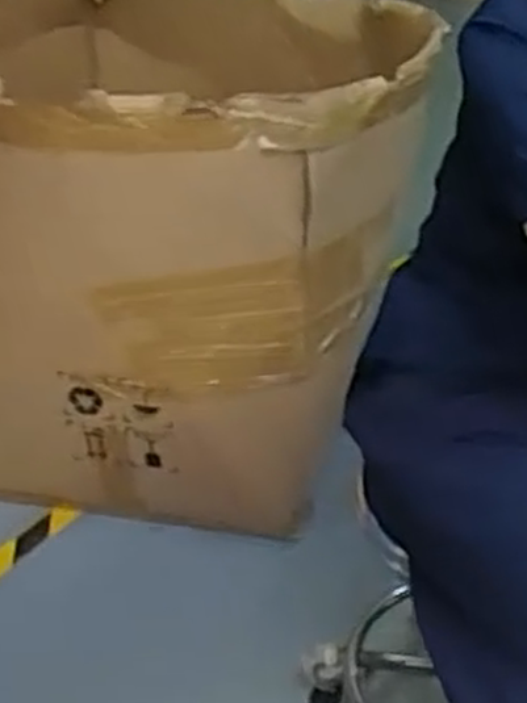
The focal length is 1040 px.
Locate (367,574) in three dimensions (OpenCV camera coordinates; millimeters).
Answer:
(149, 322, 1469)

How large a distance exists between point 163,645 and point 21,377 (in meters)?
0.437

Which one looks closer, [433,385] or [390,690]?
[433,385]

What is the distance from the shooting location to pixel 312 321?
4.426 ft

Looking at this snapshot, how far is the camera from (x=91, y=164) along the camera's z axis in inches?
49.55

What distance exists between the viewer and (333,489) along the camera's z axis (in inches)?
58.49

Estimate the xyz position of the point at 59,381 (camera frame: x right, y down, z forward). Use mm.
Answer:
(-265, 42, 1406)

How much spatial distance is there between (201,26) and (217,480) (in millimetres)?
784

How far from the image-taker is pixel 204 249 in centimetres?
128.4

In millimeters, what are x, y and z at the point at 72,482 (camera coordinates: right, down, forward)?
(-274, 193, 1538)

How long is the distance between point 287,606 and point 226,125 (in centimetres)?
69.2

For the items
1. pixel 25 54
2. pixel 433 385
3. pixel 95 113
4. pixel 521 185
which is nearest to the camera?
pixel 521 185

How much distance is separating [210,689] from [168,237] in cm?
65.0

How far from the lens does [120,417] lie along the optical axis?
56.68 inches

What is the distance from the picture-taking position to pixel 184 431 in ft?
4.715

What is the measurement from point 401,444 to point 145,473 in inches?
26.50

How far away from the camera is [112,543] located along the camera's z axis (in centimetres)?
154.9

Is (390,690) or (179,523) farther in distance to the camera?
(179,523)

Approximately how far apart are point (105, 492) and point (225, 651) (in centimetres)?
29.0

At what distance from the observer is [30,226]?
130.1 cm

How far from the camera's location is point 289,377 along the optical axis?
138.2 cm

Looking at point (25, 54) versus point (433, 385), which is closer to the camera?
point (433, 385)

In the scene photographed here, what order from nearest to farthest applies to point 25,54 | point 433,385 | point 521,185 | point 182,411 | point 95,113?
point 521,185, point 433,385, point 95,113, point 182,411, point 25,54
